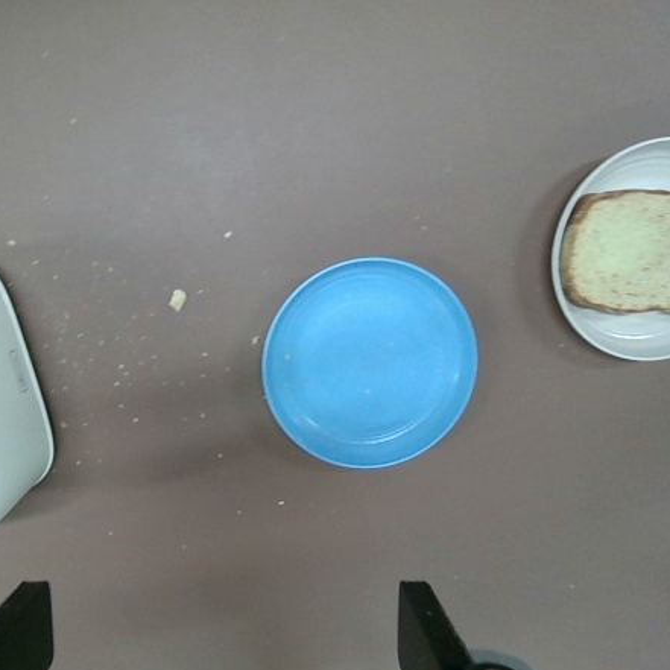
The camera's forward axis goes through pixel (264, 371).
Q1. Estimate the offset from the camera to the bread slice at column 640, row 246 in mm, expressed along x forward, y right, z down.
A1. (522, 336, -111)

